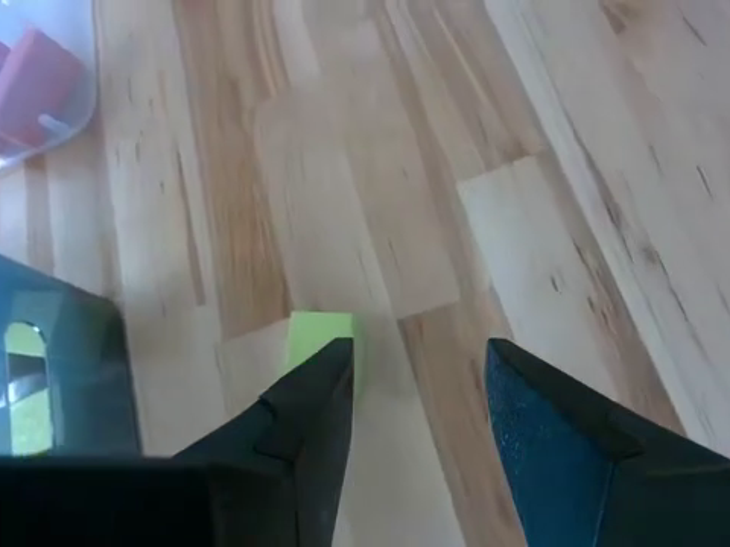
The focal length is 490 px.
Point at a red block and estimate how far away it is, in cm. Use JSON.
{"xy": [41, 70], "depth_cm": 27.4}
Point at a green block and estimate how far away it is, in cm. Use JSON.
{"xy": [315, 327], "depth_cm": 20.5}
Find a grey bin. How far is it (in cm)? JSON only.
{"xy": [85, 400], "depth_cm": 21.3}
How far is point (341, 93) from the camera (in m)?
0.252
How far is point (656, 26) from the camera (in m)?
0.214
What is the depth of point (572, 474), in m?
0.070
